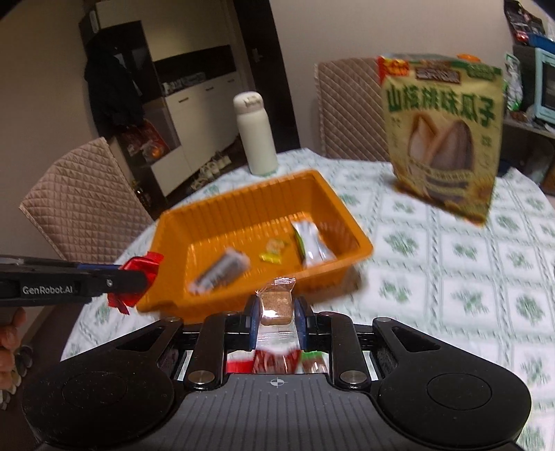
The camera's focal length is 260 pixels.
distance from camera to the spot at pixel 406,306? Roughly is fine. Don't use digits.
Answer: Ten inches.
distance from camera to the spot at pixel 228,135? Roughly is fine. Don't use digits.
Answer: One hundred five inches.
distance from camera to the spot at pixel 267,98? Roughly is fine. Don't use digits.
Answer: One hundred thirteen inches.
distance from camera to the spot at pixel 331,326? Roughly is fine. Don't use digits.
Answer: Three inches.
